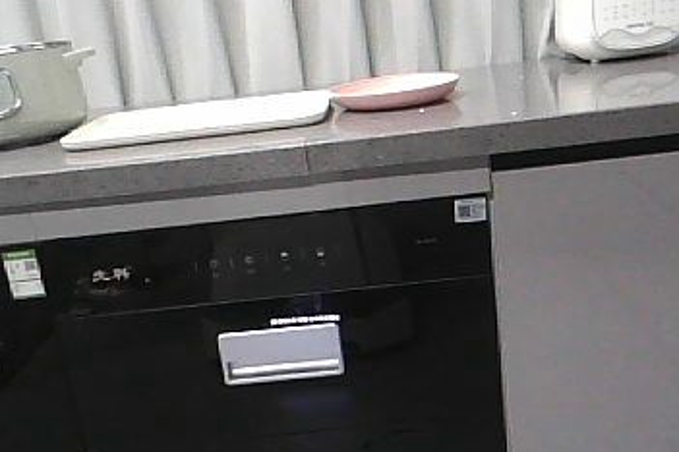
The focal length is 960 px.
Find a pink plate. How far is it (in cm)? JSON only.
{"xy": [391, 93], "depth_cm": 134.3}
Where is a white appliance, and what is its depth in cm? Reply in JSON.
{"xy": [623, 6], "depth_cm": 153.2}
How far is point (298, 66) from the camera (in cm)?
178.2
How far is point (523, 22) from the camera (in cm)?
176.0
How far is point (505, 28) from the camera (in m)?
1.75
